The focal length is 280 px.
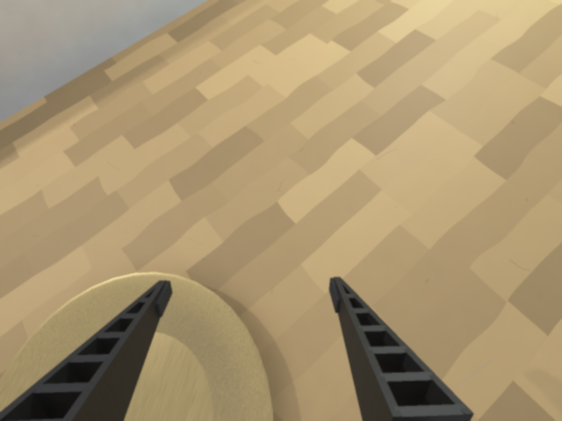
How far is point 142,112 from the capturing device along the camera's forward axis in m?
0.388

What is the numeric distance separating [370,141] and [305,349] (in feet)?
0.772

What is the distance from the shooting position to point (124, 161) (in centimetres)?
35.5

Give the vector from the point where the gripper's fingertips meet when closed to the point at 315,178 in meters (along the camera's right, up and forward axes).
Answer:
(0.054, 0.074, 0.176)

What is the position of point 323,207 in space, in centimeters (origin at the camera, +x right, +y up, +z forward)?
(4.6, 0.3, 30.0)

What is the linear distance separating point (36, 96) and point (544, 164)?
2.351 feet

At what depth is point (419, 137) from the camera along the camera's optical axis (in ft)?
1.058

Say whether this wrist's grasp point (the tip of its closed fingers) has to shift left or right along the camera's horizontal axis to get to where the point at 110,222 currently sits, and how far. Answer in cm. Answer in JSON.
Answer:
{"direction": "left", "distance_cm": 18.2}

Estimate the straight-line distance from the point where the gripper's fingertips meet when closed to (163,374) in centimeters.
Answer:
17.6

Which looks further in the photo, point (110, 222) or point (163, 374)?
point (110, 222)

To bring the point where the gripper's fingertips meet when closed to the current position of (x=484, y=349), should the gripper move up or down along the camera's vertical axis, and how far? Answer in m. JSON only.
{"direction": "down", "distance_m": 0.079}

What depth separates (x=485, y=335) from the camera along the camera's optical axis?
0.236 meters

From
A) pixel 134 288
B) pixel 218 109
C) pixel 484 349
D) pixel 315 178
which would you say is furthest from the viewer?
pixel 218 109

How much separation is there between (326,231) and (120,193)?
0.249 m

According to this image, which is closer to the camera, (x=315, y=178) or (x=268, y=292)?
(x=268, y=292)

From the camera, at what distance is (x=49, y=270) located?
304 mm

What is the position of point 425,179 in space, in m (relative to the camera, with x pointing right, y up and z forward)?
(0.156, 0.034, 0.300)

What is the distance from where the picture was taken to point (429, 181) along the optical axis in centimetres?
29.8

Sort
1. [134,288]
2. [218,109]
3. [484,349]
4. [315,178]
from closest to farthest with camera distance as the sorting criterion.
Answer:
[484,349] < [134,288] < [315,178] < [218,109]

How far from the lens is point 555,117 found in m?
0.314

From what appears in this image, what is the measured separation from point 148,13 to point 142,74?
152 millimetres

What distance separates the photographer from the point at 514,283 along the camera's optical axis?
249 mm

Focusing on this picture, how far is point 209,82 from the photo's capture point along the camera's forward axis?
1.305 feet

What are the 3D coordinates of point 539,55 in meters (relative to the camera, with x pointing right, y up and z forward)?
(0.328, 0.196, 0.352)

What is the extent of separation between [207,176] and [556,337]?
362mm

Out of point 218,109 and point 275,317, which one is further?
point 218,109

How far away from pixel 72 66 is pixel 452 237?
61.2cm
